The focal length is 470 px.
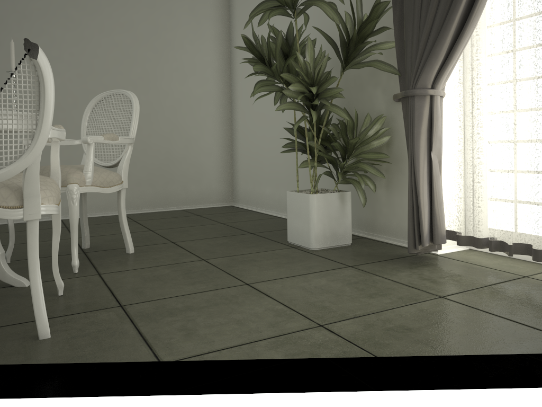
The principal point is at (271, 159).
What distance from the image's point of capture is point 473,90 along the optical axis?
249cm

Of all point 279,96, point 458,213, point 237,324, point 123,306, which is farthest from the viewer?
point 279,96

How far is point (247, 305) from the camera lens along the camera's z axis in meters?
1.92

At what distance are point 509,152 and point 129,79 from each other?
3.76 meters

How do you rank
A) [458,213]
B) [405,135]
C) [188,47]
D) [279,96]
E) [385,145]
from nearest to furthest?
[458,213], [405,135], [385,145], [279,96], [188,47]

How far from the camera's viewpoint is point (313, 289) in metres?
2.13

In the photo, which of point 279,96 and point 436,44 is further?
point 279,96

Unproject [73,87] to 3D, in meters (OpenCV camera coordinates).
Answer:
(-1.94, -0.70, 4.60)

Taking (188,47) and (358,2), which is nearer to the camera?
(358,2)

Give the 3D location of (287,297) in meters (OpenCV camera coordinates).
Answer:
(0.07, 0.60, 2.02)

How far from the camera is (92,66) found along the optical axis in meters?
4.68

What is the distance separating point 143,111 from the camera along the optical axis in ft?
16.2

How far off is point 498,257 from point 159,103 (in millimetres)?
3609

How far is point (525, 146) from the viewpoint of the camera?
7.45 ft

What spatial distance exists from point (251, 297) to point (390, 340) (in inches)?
26.7

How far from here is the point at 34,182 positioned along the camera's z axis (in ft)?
5.27

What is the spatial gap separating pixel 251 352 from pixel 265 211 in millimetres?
3244

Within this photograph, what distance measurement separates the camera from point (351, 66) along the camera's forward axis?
2.90m

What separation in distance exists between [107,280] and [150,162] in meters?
2.73

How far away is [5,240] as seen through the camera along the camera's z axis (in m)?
3.49

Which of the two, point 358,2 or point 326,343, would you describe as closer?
point 326,343

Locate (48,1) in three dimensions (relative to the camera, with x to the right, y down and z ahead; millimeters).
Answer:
(-2132, -1509, 4486)

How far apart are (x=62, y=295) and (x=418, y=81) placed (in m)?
2.03
